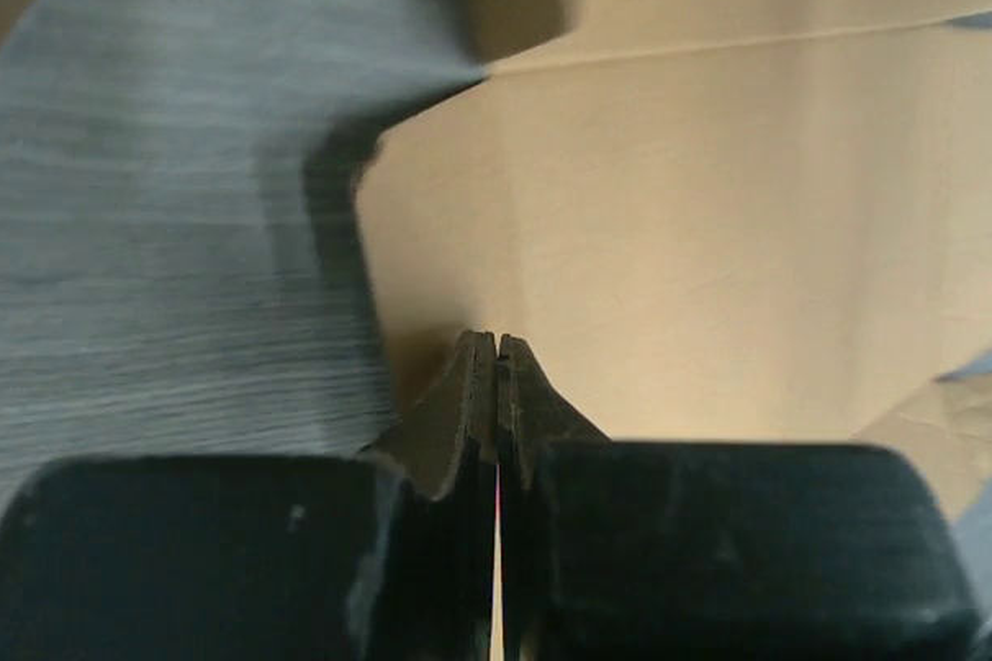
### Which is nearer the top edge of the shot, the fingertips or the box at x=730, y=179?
The box at x=730, y=179.

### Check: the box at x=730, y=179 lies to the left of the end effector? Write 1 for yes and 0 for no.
0

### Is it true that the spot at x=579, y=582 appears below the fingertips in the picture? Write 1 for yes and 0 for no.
1.

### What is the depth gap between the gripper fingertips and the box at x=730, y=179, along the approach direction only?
90 millimeters.

